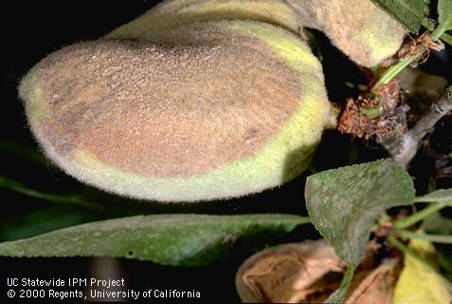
What would you say the width of the fuzzy almond hull @ x=151, y=112 is? Use millimetres. Roughly is fine. Don't use digits. Answer: twenty-three millimetres
What's the real length of the fuzzy almond hull @ x=151, y=112, longest dimension? Use millimetres. Roughly is fine. Don't use digits. Answer: forty millimetres
